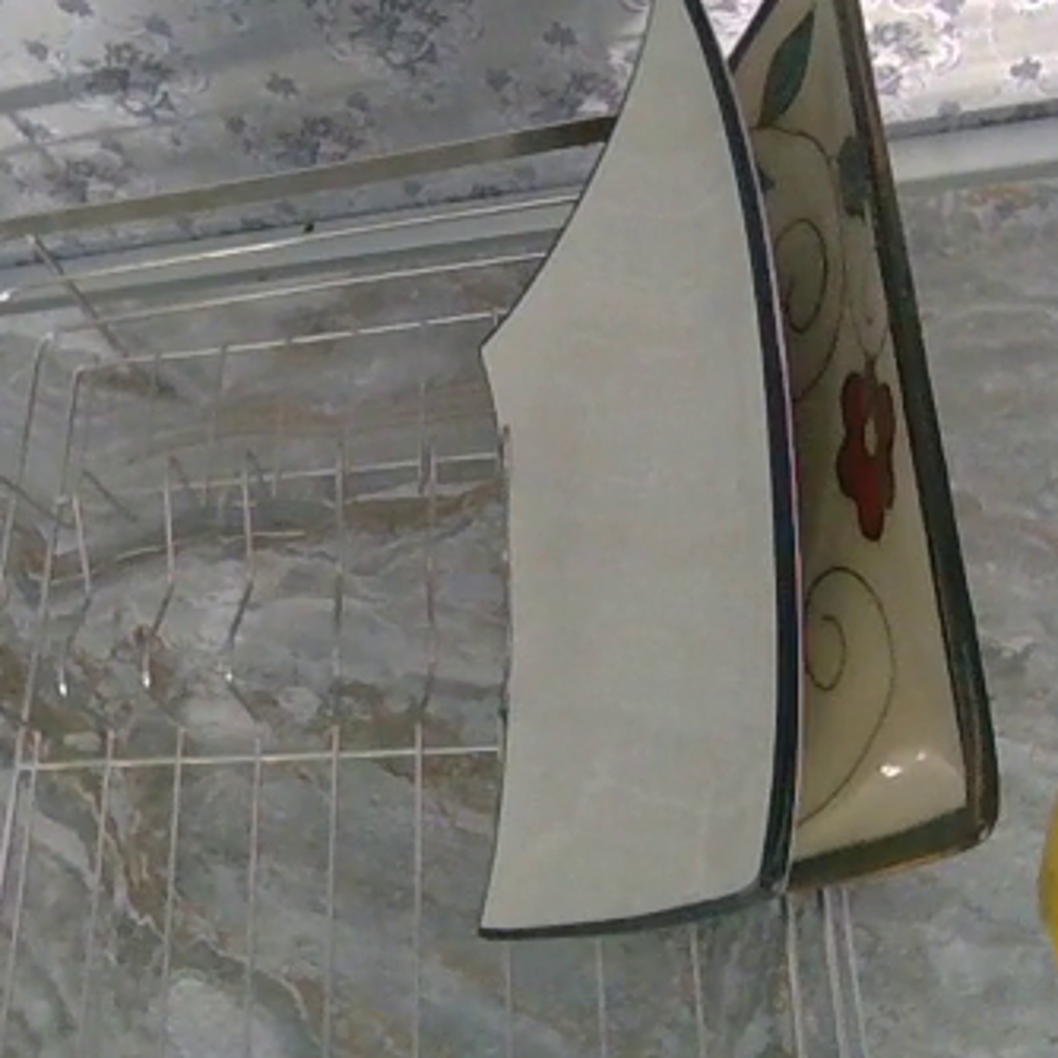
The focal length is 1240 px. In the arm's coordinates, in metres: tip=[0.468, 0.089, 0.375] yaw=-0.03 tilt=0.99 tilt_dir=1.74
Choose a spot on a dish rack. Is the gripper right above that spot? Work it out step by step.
Dish rack: at (156, 726)
Where the gripper would land: (765, 1009)
Offset right in the image ≈ -0.220 m
Offset up in the image ≈ 0.105 m
Image right, in the arm's axes = (cos(yaw), sin(yaw)) = (cos(-0.03), sin(-0.03)) = (1.000, -0.030)
Image up, in the arm's axes = (-sin(yaw), cos(yaw)) = (0.030, 1.000)
Move = offset right × image right + offset up × image up = -0.220 × (1.000, -0.030) + 0.105 × (0.030, 1.000) = (-0.217, 0.112) m
Goal = tip + move = (0.468, 0.089) + (-0.217, 0.112) = (0.251, 0.201) m
Length of the move = √((-0.217)² + 0.112²) = 0.244 m
Lined up (within 0.02 m)? 0.244 ≥ 0.02, so no
